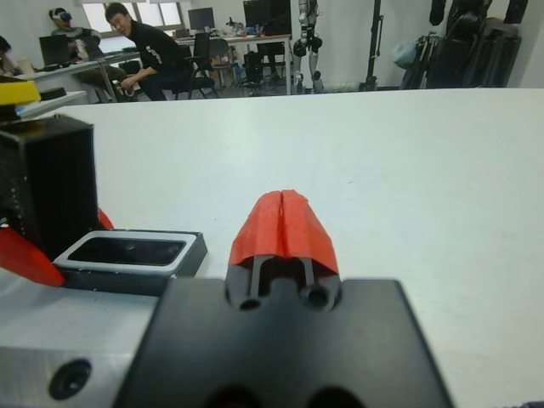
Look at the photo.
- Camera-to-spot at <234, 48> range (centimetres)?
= 330.4
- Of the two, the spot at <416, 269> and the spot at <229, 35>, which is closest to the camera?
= spot at <416, 269>
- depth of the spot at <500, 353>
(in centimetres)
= 12.6
